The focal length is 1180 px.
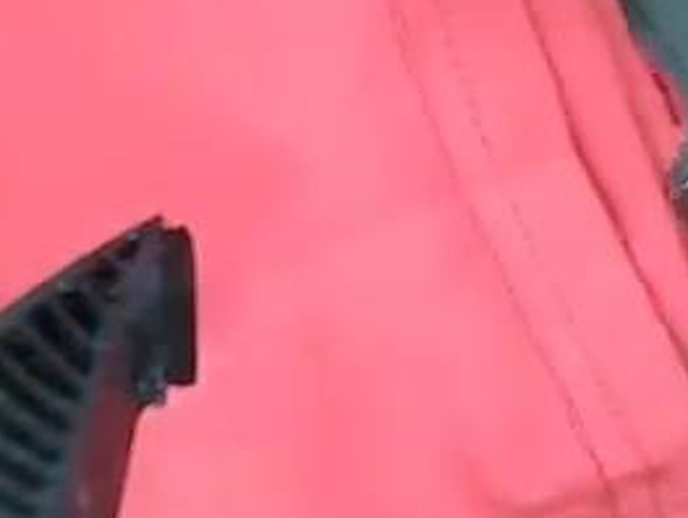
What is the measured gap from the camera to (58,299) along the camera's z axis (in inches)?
4.59

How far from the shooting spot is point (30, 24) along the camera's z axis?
0.643 feet

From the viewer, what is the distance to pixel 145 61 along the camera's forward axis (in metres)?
0.198

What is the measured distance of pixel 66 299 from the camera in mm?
118

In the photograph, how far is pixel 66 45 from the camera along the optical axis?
197 mm

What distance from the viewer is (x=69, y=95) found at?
20.1cm
